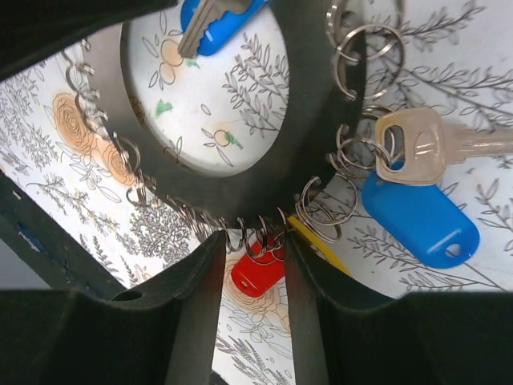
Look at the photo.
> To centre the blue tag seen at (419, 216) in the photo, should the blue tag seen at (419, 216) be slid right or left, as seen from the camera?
Left
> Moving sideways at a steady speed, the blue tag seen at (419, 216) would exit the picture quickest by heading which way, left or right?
Right
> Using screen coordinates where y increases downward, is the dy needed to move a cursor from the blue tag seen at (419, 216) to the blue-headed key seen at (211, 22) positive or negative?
Negative
